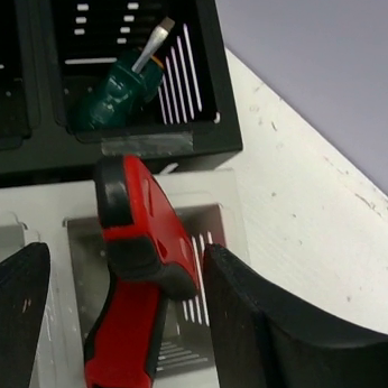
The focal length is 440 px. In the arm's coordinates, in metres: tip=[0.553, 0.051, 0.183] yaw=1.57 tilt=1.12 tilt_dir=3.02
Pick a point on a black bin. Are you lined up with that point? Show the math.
Black bin: at (33, 164)
Spot straight below the gripper: (104, 264)
Gap right in the image ≈ -0.033 m
Gap up in the image ≈ 0.044 m
Image right, in the arm's axes = (cos(yaw), sin(yaw)) = (cos(1.57), sin(1.57)) = (0.001, 1.000)
Image up, in the arm's axes = (-sin(yaw), cos(yaw)) = (-1.000, 0.001)
Move = gap right × image right + gap up × image up = -0.033 × (0.001, 1.000) + 0.044 × (-1.000, 0.001) = (-0.044, -0.033) m
Target = tip + move = (0.553, 0.051) + (-0.044, -0.033) = (0.509, 0.018) m
Length of the move = √((-0.044)² + (-0.033)²) = 0.055 m
Lined up (within 0.02 m)? 0.055 ≥ 0.02, so no
